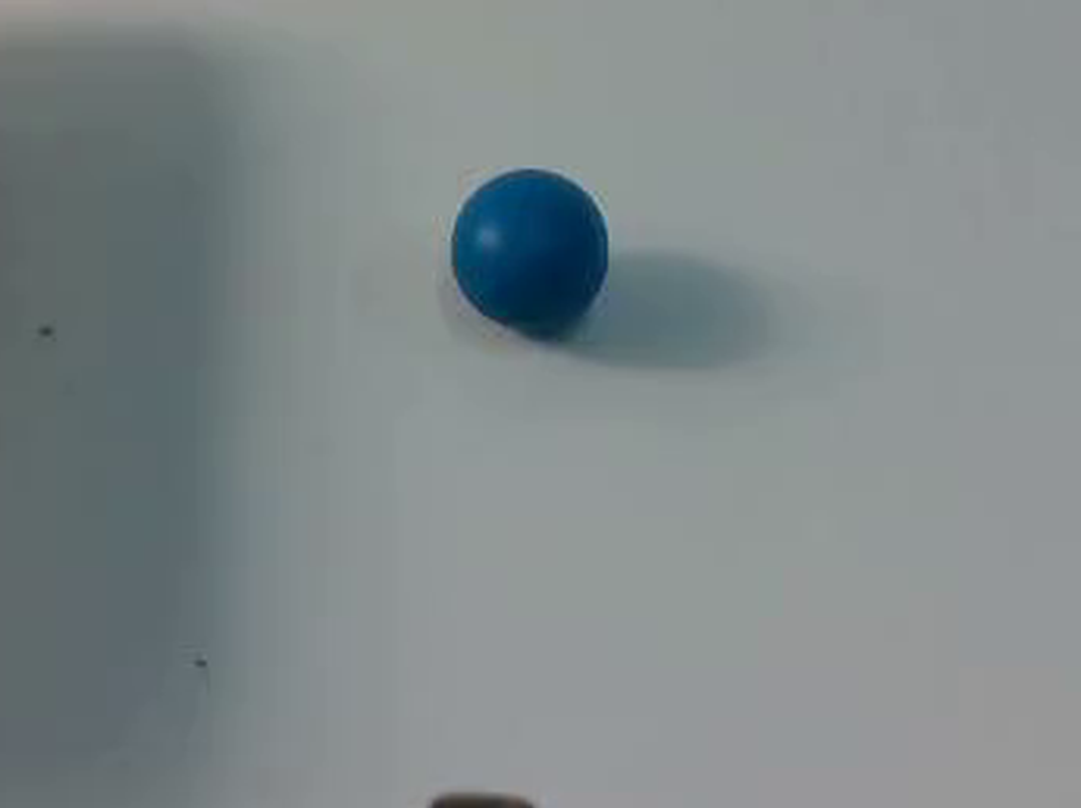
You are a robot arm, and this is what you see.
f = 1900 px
The scene depth at the small glossy blue ball is 49.7 cm.
Measured across, the small glossy blue ball comes to 4.3 cm.
